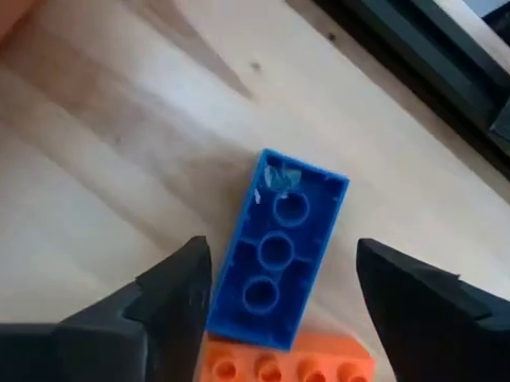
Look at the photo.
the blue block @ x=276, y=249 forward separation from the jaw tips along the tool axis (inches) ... 0.5
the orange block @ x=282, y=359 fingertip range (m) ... 0.047
